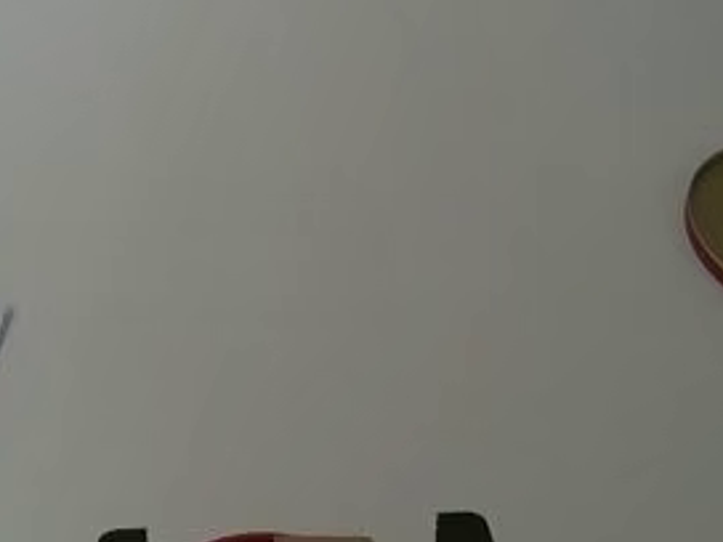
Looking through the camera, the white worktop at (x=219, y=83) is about 32.2 centimetres away.
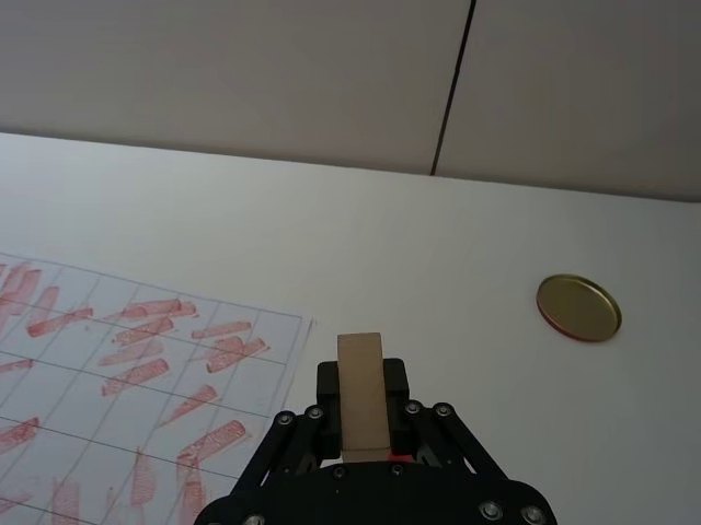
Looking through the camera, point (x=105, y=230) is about 37.1 centimetres away.
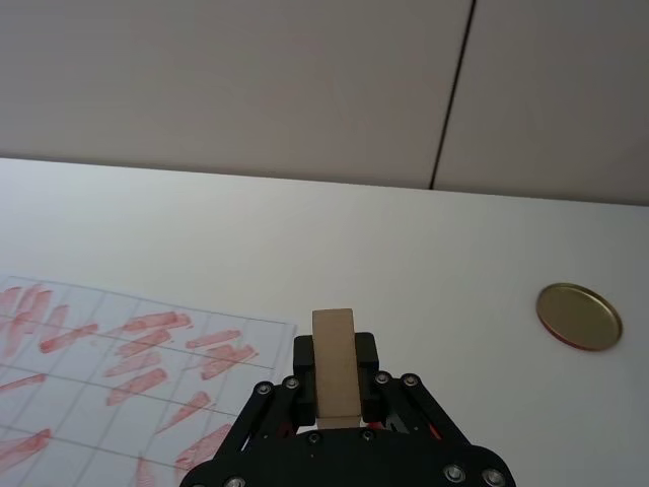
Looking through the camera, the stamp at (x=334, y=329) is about 16.1 centimetres away.
